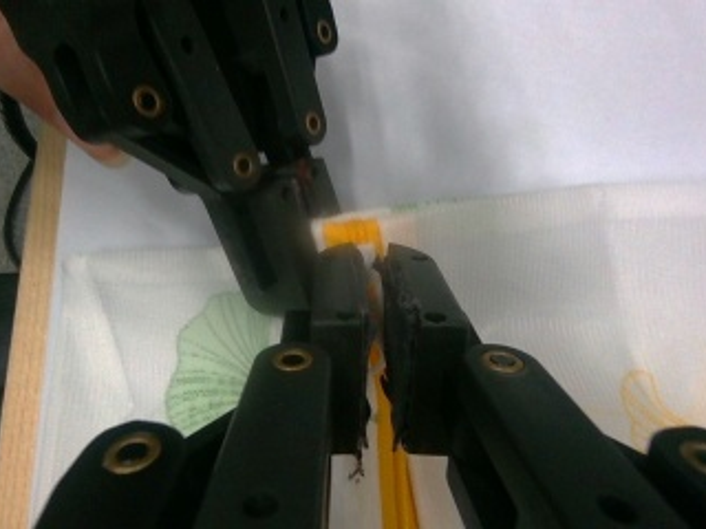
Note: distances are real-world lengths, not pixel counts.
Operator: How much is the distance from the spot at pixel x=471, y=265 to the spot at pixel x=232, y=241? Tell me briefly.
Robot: Somewhere around 6.8 centimetres.
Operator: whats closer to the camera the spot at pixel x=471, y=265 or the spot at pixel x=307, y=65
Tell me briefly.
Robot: The spot at pixel x=307, y=65, it seems.
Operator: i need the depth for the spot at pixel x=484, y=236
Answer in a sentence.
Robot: The depth is 14.6 centimetres.
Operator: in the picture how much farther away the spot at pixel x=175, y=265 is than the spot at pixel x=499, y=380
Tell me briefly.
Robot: Estimated 7.5 centimetres.
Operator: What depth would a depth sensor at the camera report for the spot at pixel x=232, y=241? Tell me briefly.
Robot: Roughly 11.1 centimetres from the viewpoint.
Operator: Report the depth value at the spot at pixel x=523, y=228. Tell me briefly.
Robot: Estimated at 14.9 centimetres.
